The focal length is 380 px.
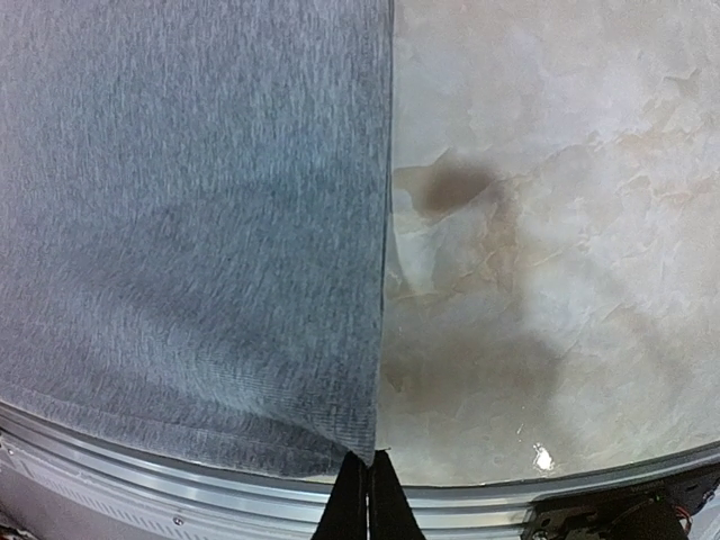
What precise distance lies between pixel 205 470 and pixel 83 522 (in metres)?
0.316

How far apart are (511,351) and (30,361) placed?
1.169 ft

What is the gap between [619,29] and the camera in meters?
0.130

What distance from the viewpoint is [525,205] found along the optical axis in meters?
0.164

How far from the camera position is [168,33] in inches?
6.00

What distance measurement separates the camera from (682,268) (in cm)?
16.3

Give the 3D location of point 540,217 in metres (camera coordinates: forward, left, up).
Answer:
(0.165, -0.084, 0.024)

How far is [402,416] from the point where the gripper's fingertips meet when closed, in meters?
0.123

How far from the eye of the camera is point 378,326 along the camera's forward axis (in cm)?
19.1

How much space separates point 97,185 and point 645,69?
297 mm

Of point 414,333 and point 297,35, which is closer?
point 297,35

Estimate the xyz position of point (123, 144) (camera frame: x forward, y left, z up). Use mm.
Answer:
(172, 127, 67)

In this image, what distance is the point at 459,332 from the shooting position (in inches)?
7.42

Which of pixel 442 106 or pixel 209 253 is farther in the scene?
pixel 209 253

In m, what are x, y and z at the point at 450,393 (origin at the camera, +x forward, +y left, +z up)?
(0.201, -0.050, -0.068)

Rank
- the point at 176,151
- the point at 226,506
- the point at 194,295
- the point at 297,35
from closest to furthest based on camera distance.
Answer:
the point at 297,35 < the point at 176,151 < the point at 194,295 < the point at 226,506

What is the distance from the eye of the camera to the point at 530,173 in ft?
0.523

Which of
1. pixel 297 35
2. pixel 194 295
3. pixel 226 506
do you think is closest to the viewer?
pixel 297 35

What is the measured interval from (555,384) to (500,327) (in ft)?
0.177

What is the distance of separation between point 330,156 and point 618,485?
308mm

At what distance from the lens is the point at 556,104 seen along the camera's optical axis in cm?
14.8

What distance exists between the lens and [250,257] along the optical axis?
183 millimetres

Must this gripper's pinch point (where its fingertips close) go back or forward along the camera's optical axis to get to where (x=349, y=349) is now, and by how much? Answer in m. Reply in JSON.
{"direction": "forward", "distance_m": 0.099}

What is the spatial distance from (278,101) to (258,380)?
0.145 metres

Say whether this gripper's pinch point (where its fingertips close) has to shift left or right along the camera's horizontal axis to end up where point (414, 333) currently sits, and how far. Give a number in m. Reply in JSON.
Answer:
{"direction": "right", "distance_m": 0.026}

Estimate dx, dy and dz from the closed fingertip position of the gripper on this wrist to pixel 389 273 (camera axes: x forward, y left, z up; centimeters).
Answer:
(8.9, -1.2, 5.0)
